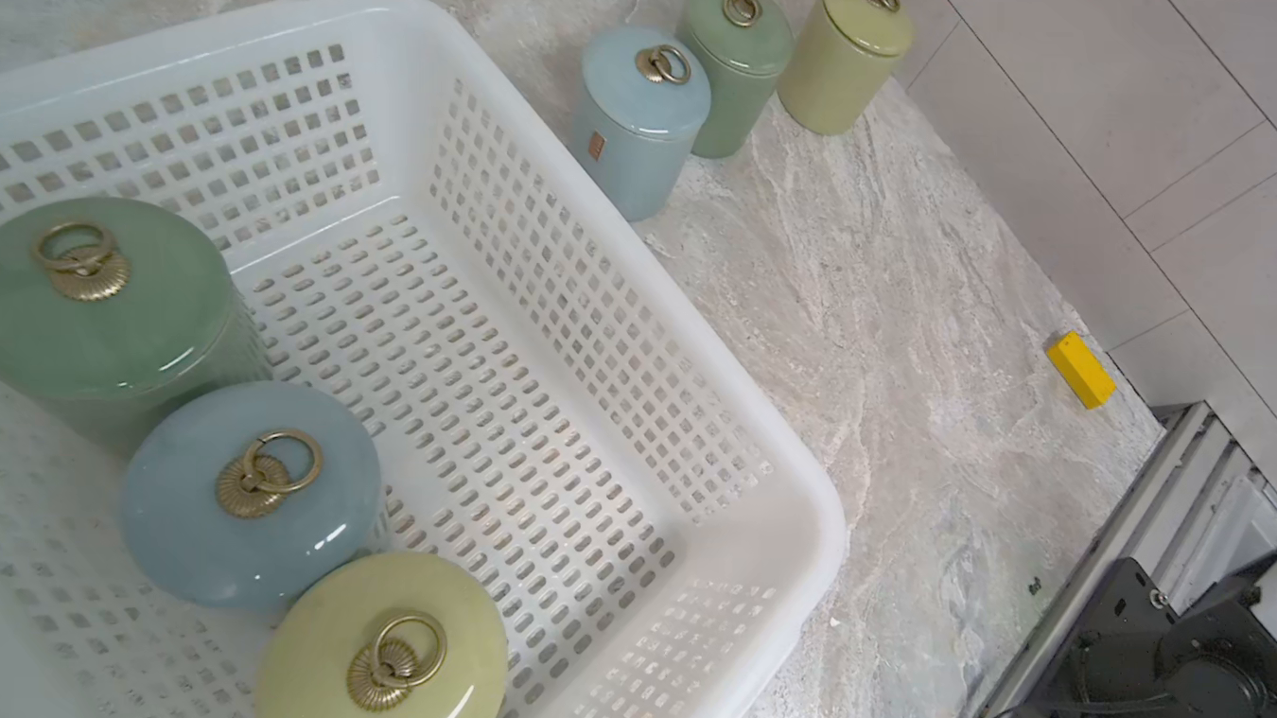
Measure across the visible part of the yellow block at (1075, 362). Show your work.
Actual size ~ 6.5 cm
Edges: (1057, 338), (1105, 402)
Size in the image = sqrt((1105 - 1057)**2 + (402 - 338)**2) = 80 px
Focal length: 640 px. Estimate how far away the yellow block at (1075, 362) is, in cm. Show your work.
Distance from the camera = focal length * actual size / size in the image = 640 * 6.5 / 80 = 52.0 cm
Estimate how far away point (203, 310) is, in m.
0.246
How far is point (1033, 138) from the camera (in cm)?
59.6
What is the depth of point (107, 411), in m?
0.236
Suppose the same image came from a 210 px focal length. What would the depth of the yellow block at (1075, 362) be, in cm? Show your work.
Distance from the camera = focal length * actual size / size in the image = 210 * 6.5 / 80 = 17.1 cm
